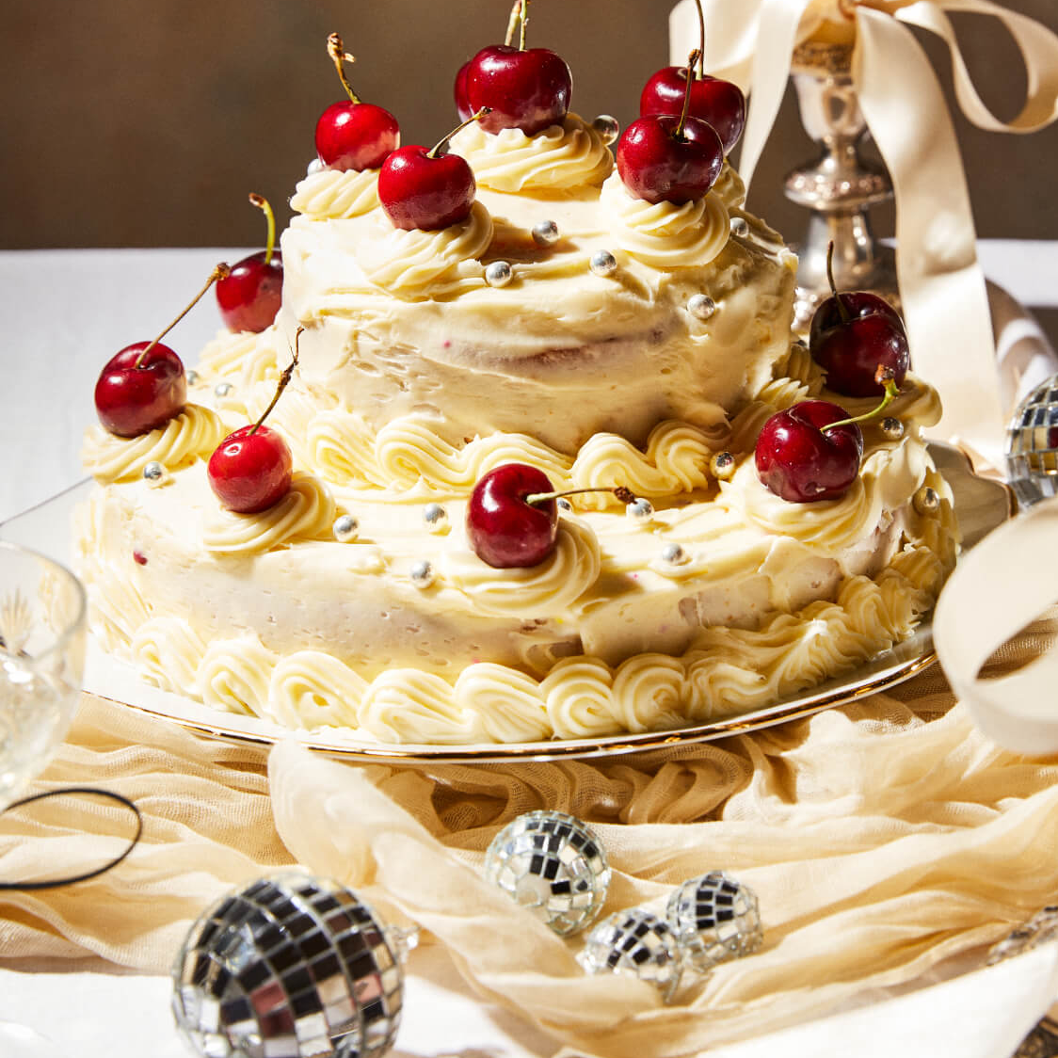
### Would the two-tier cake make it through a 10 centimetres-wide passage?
no

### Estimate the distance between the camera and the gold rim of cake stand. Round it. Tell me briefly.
About 70 centimetres.

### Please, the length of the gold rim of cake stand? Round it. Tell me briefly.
Maybe 24 centimetres.

